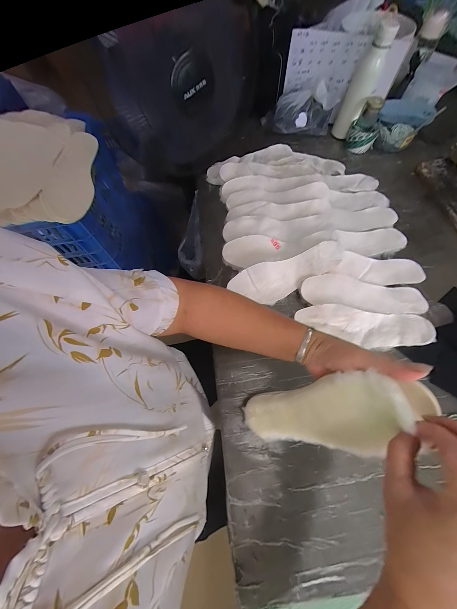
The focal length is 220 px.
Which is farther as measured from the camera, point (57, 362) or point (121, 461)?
point (121, 461)

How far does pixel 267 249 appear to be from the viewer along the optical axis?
52.6 centimetres

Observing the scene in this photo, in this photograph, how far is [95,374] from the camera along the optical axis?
0.20m

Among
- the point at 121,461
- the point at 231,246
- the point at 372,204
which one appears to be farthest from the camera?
the point at 372,204

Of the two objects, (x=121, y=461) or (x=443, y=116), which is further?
(x=443, y=116)

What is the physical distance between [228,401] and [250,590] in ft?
0.81

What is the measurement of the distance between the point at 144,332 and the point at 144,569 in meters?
0.21

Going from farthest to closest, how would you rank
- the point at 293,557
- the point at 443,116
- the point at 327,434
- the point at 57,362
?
the point at 443,116 → the point at 293,557 → the point at 327,434 → the point at 57,362

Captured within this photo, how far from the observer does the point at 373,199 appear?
1.982 feet

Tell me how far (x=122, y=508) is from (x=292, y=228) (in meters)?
0.58

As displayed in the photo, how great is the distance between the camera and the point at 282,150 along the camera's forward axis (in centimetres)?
65.3

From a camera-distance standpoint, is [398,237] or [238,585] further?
[398,237]

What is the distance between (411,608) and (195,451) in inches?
8.16

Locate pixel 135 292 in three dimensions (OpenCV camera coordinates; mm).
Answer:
(-109, -14, 259)

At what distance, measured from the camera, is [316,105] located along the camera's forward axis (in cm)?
67.5

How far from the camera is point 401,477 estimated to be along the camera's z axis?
0.18 metres

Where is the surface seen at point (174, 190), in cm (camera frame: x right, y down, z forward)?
(-22.3, -47.4, 90.8)

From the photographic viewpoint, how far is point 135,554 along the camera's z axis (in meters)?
0.19

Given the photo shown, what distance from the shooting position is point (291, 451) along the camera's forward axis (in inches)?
14.87

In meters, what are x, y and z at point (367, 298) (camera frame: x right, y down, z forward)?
(0.301, -0.013, 0.474)

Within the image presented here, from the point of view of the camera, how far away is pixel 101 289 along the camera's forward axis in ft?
0.72

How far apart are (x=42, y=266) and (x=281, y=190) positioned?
59.2 centimetres

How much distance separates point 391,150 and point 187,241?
2.357ft
